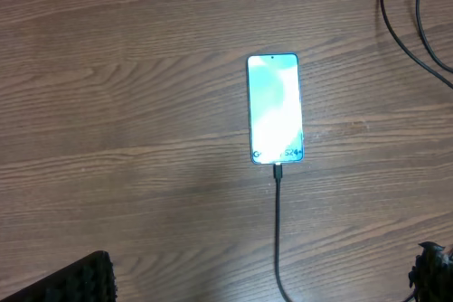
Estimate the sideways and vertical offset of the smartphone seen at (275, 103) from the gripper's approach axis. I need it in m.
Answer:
0.029 to the right / 0.037 down
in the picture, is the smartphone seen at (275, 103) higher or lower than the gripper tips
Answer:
higher
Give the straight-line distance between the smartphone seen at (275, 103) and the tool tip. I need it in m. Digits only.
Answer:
0.353
